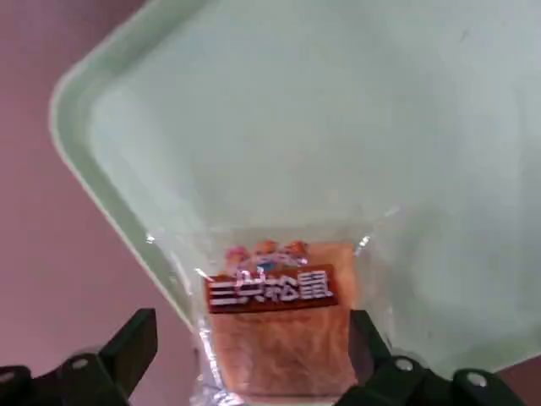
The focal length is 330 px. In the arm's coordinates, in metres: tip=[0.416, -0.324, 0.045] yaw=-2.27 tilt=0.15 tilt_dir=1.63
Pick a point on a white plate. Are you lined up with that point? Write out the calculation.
White plate: pixel (256, 113)
Spot straight below the gripper: (259, 300)
Offset right in the image ≈ -0.005 m
Offset up in the image ≈ 0.094 m
Image right, in the arm's axes = (cos(yaw), sin(yaw)) = (cos(-2.27), sin(-2.27)) = (-0.644, -0.765)
Image up, in the arm's axes = (-sin(yaw), cos(yaw)) = (0.765, -0.644)
Move = offset right * image right + offset up * image up = -0.005 * (-0.644, -0.765) + 0.094 * (0.765, -0.644) = (0.075, -0.057) m
Goal = tip + move = (0.416, -0.324) + (0.075, -0.057) = (0.491, -0.381) m
Distance to move = sqrt(0.075^2 + (-0.057)^2) = 0.094 m
Lined up (within 0.02 m)? 0.094 >= 0.02, so no
